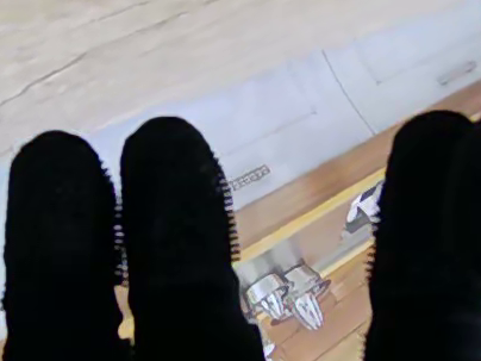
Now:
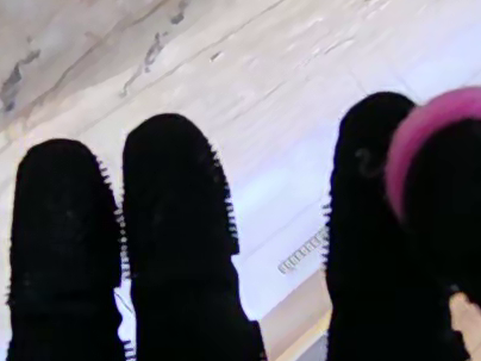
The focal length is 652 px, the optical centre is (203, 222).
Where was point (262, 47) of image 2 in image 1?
out of view
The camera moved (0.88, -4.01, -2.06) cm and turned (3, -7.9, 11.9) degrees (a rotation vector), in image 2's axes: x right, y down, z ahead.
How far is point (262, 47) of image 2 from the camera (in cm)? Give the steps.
Match in image 1: out of view, so can't triangulate
Estimated depth ≈ 27.0 cm
